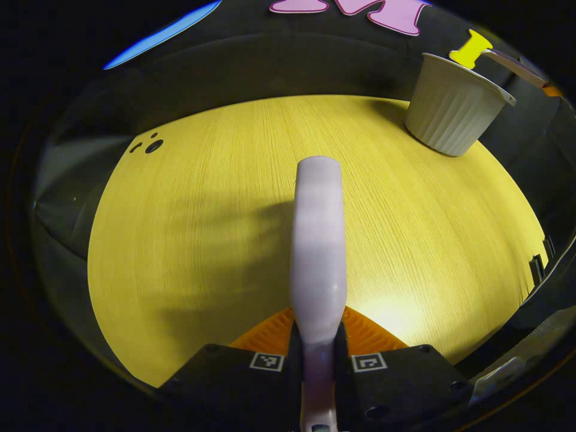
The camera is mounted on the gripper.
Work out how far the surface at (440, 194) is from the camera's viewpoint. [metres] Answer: Roughly 0.264 m from the viewpoint.
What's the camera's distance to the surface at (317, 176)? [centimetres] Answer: Around 13.7 cm.
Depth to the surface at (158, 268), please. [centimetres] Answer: Roughly 21.6 cm.
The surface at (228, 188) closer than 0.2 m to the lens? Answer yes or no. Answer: No.
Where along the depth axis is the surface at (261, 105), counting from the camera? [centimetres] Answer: Around 39.3 cm.
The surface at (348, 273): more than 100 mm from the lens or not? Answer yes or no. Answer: Yes.
